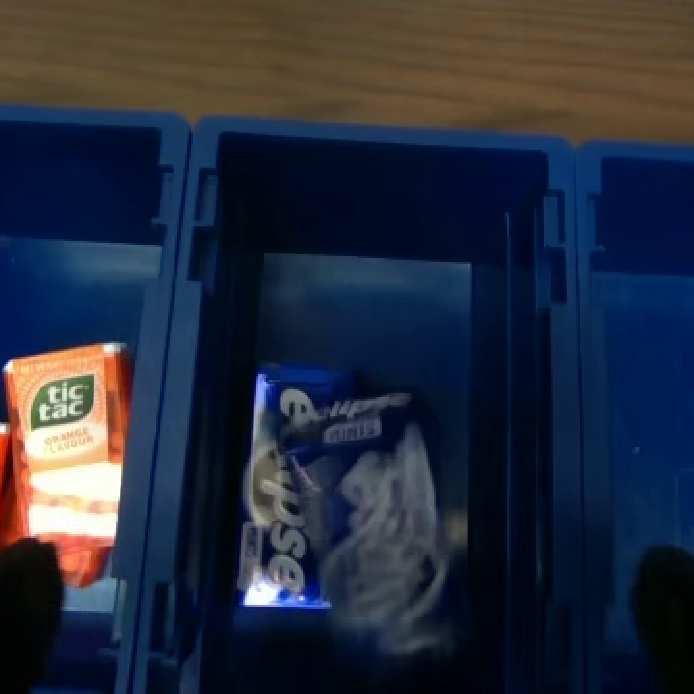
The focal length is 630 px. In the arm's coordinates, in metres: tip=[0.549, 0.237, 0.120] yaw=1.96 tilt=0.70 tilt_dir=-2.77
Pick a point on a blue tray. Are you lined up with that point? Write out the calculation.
Blue tray: at (187, 290)
Where the gripper would land if it went straight down: (350, 516)
Gap right in the image ≈ -0.042 m
Gap up in the image ≈ 0.055 m
Image right, in the arm's axes = (cos(yaw), sin(yaw)) = (cos(1.96), sin(1.96)) = (-0.379, 0.925)
Image up, in the arm's axes = (-sin(yaw), cos(yaw)) = (-0.925, -0.379)
Move = gap right × image right + gap up × image up = -0.042 × (-0.379, 0.925) + 0.055 × (-0.925, -0.379) = (-0.035, -0.060) m
Goal = tip + move = (0.549, 0.237) + (-0.035, -0.060) = (0.514, 0.177) m
Length of the move = √((-0.035)² + (-0.060)²) = 0.069 m
Lined up (within 0.02 m)? 0.069 ≥ 0.02, so no
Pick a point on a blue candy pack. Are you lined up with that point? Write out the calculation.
Blue candy pack: at (320, 504)
Where the gripper would land if it went straight down: (350, 516)
Gap right in the image ≈ -0.009 m
Gap up in the image ≈ 0.004 m
Image right, in the arm's axes = (cos(yaw), sin(yaw)) = (cos(1.96), sin(1.96)) = (-0.379, 0.925)
Image up, in the arm's axes = (-sin(yaw), cos(yaw)) = (-0.925, -0.379)
Move = gap right × image right + gap up × image up = -0.009 × (-0.379, 0.925) + 0.004 × (-0.925, -0.379) = (0.000, -0.010) m
Goal = tip + move = (0.549, 0.237) + (0.000, -0.010) = (0.549, 0.227) m
Length of the move = √(0.000² + (-0.010)²) = 0.010 m
Lined up (within 0.02 m)? 0.010 < 0.02, so yes
